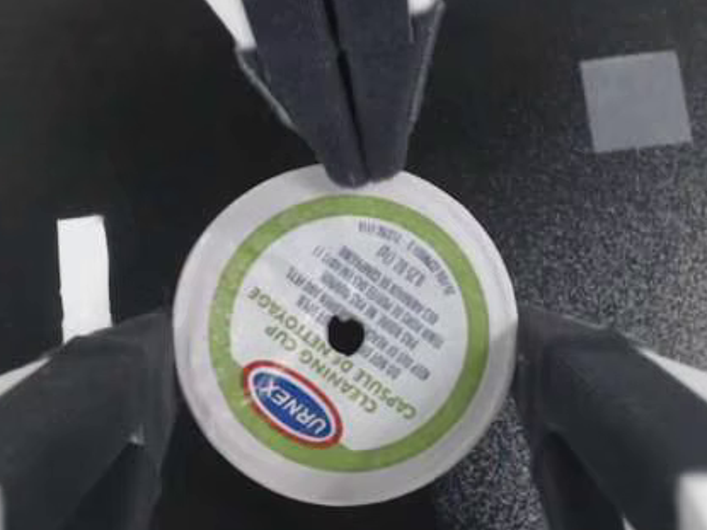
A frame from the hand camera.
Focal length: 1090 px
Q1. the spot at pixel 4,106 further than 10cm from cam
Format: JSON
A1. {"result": true}

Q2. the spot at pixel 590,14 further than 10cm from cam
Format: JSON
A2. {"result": true}

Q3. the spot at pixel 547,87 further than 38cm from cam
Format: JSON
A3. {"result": false}

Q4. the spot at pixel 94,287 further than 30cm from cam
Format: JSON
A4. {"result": false}

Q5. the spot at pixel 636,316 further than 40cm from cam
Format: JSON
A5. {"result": false}

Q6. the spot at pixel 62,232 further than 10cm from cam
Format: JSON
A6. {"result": true}

